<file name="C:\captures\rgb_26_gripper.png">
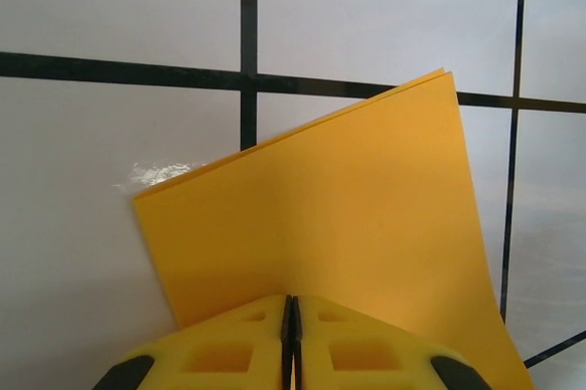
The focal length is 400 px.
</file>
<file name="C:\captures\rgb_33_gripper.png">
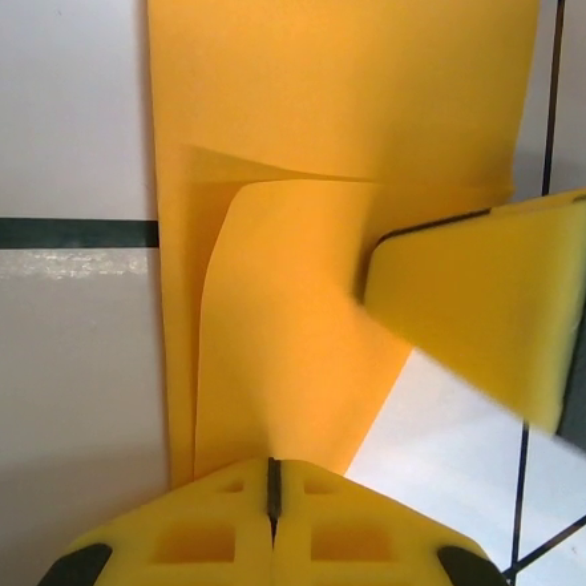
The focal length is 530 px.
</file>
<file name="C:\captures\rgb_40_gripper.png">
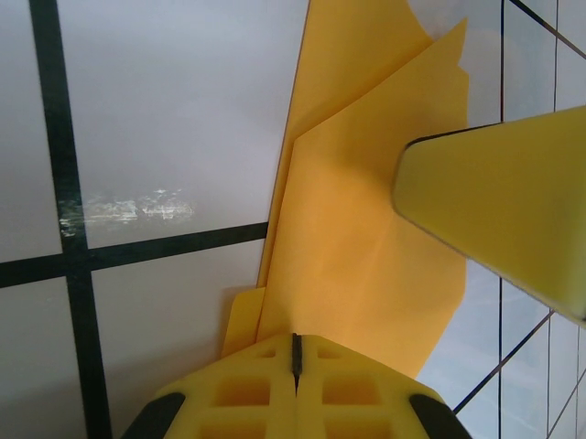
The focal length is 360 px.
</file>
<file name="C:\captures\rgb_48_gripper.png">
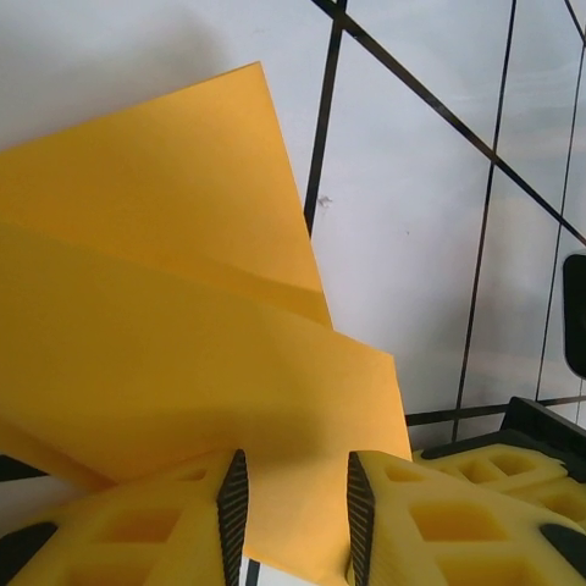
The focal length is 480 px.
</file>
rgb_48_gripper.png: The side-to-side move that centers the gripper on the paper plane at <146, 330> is 1 inch left.
